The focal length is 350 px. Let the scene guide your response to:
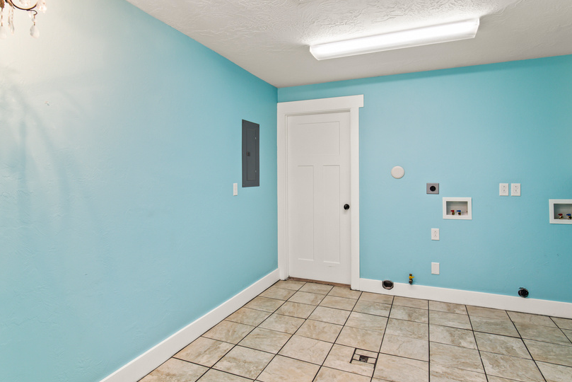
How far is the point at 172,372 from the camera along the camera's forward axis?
7.48ft

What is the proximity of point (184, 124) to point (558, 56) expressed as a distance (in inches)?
130

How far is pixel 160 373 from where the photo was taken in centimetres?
227

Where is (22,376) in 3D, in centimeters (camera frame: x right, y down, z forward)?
(-119, 84, 156)

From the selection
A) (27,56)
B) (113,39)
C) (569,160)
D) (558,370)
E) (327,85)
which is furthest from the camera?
(327,85)

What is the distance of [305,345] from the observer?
2.65 m

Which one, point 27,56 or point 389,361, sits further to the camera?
point 389,361

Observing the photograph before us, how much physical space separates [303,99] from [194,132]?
1.75 meters

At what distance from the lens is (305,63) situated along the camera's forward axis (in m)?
3.21

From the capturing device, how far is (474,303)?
137 inches

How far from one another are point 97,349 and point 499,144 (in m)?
3.61

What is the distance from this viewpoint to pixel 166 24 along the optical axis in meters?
2.34

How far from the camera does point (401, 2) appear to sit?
213cm

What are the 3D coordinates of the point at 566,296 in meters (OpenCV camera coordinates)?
(2.48, 0.93, 3.22)

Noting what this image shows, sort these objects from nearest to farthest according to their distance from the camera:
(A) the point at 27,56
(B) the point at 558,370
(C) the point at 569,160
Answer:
1. (A) the point at 27,56
2. (B) the point at 558,370
3. (C) the point at 569,160

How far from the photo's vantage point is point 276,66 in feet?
10.9

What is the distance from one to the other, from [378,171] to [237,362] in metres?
2.34

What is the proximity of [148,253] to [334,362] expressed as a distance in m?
1.45

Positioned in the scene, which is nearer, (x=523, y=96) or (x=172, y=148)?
(x=172, y=148)

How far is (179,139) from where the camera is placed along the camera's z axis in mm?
2501

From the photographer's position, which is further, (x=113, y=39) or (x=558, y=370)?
(x=558, y=370)

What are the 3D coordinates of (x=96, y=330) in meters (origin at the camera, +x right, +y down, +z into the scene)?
(-1.05, 0.77, 1.92)

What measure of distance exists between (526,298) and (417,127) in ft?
6.10
